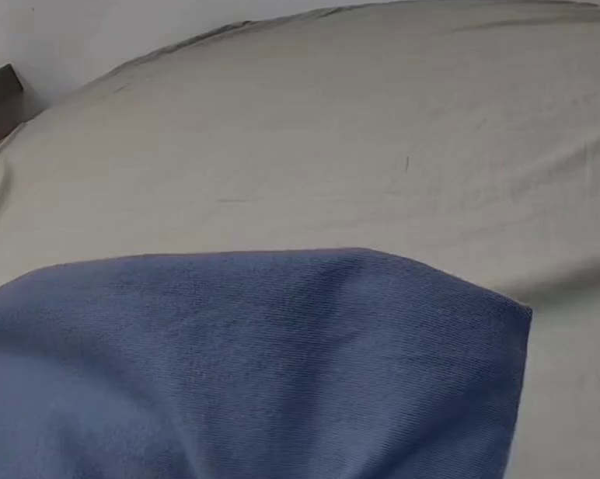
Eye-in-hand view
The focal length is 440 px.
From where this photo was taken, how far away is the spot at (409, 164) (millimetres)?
roughly 302 millimetres

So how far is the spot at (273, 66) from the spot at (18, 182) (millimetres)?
roughly 434 millimetres

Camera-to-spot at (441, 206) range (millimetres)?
roughly 253 millimetres

